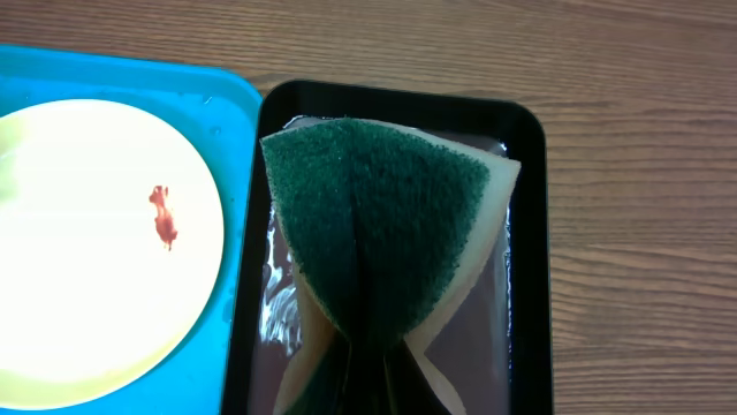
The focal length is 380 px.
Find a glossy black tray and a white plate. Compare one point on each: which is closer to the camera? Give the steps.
Glossy black tray: pixel (495, 119), depth ≈ 26.2 cm
White plate: pixel (106, 293), depth ≈ 23.7 cm
Compare the depths: 23.7 < 26.2
Closer: white plate
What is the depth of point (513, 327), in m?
0.254
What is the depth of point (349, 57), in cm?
29.1
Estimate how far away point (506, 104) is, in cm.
24.7
